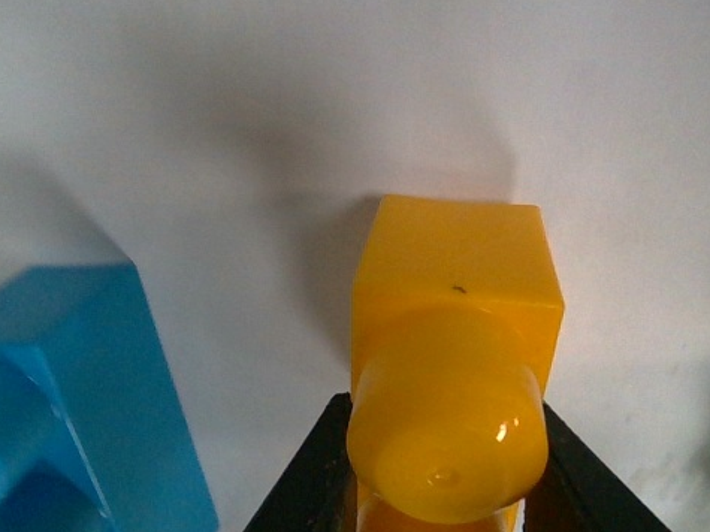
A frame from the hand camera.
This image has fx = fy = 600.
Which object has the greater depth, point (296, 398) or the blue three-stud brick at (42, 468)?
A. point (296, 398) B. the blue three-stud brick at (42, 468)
A.
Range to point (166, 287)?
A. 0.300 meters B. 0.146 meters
B.
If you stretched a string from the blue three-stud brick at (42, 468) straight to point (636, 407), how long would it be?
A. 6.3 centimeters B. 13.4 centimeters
B.
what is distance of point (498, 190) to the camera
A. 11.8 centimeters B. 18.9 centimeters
A.
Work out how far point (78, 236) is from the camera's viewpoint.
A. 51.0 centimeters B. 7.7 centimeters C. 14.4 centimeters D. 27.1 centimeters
C.
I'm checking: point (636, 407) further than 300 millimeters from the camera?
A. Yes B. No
B.
